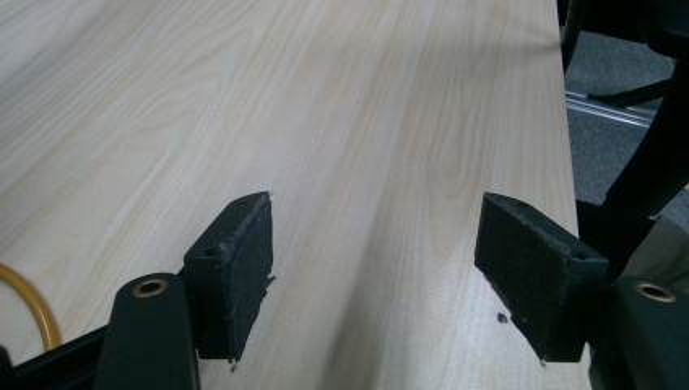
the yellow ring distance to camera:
0.142 meters
